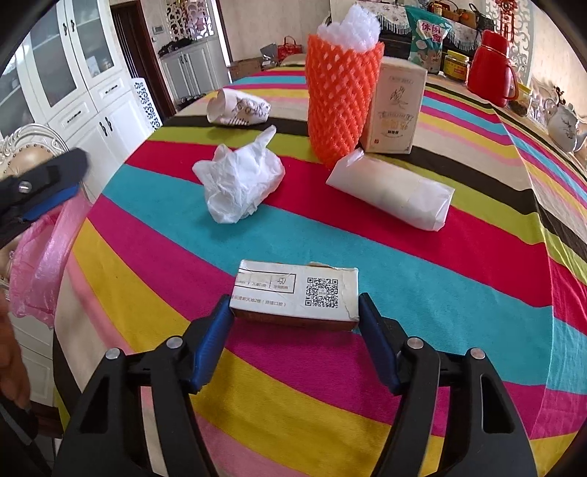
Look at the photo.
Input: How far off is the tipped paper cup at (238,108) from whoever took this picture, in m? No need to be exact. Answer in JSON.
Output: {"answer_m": 0.25}
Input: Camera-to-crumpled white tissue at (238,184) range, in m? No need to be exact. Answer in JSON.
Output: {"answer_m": 0.15}
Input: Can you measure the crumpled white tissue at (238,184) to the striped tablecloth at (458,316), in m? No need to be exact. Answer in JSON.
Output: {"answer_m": 0.17}
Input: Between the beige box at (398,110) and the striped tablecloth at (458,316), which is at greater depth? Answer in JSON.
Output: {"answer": "beige box"}
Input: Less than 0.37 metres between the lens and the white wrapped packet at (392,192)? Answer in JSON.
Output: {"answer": true}
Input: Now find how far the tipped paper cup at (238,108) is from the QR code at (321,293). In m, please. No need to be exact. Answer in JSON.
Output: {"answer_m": 0.25}
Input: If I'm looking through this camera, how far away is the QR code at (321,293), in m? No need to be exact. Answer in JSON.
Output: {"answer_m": 0.11}
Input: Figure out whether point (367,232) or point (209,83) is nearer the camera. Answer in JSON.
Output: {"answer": "point (367,232)"}
